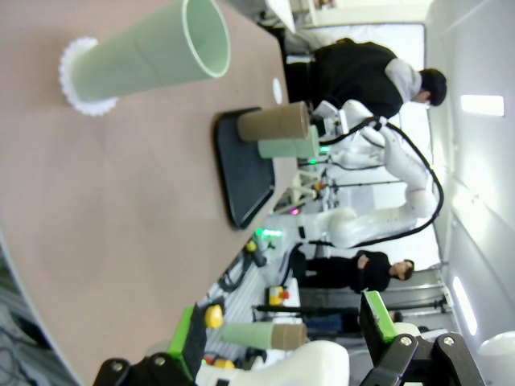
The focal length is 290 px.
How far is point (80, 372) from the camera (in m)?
0.253
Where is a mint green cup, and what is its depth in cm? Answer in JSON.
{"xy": [179, 44], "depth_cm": 19.9}
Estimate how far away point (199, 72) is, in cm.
22.2
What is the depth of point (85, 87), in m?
0.265
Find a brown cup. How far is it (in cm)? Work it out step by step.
Location: (282, 122)
Opposite edges: (270, 108), (276, 138)
Apparent span = sqrt((276 - 270)^2 + (138 - 108)^2) = 31 px
True span: about 6.3 cm
Distance from the camera = focal length * true span / apparent span = 290 * 6.3 / 31 = 58.9 cm
